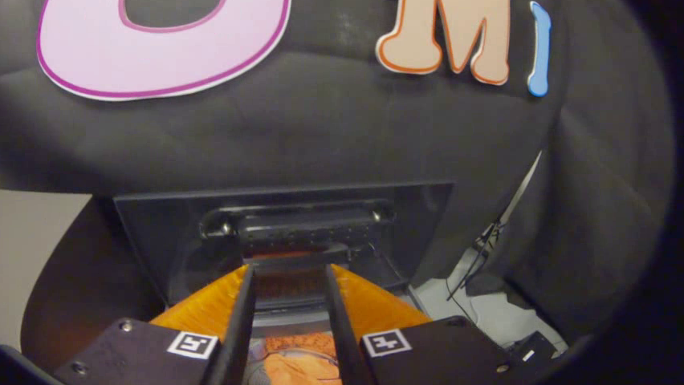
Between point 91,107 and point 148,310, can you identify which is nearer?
point 91,107

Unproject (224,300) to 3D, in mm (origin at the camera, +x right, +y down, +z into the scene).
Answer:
(-50, 58, 101)

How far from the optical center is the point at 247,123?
0.788ft

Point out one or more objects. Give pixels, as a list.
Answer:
- washing machine [291, 315]
- orange garment [299, 383]

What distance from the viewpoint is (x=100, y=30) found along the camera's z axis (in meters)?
0.11

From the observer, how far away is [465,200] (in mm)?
519

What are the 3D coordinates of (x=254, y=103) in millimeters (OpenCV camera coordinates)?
(-83, -100, 232)

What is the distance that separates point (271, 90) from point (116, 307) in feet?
1.00

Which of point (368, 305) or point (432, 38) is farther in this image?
point (432, 38)

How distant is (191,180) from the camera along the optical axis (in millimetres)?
247

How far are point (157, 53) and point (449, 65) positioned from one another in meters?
0.36

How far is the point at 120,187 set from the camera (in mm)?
208

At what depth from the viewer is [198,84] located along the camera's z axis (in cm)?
19.4

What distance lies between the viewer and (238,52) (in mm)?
195

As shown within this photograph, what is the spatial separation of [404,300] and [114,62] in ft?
1.66

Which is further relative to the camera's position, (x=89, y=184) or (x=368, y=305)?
(x=89, y=184)

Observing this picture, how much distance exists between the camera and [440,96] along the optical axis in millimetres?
334

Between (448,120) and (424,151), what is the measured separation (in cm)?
6.9
